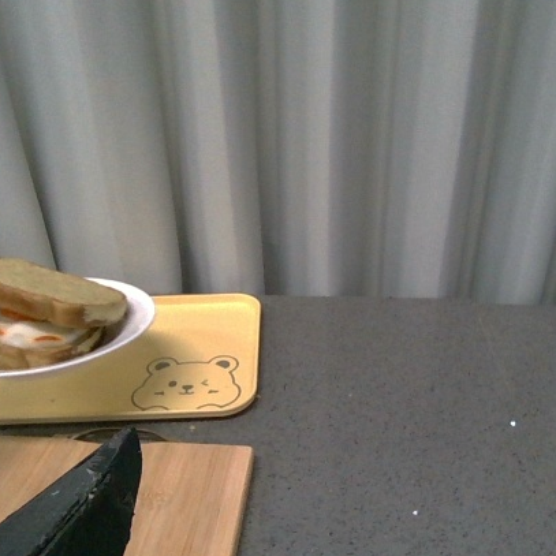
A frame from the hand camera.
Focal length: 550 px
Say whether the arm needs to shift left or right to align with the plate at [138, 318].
left
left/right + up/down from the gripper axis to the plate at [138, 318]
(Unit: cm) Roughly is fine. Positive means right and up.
-16, -17
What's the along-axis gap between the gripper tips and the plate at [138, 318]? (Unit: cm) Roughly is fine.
35
